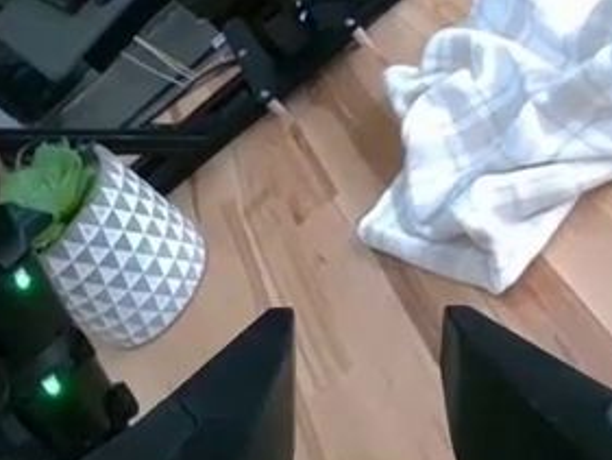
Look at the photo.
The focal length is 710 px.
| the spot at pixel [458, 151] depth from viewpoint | 48.9 cm. |
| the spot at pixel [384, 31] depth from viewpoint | 67.8 cm. |
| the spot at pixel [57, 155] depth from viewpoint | 55.9 cm. |
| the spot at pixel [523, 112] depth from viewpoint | 43.1 cm. |
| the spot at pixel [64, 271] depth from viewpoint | 54.5 cm. |
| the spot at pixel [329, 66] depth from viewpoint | 70.1 cm. |
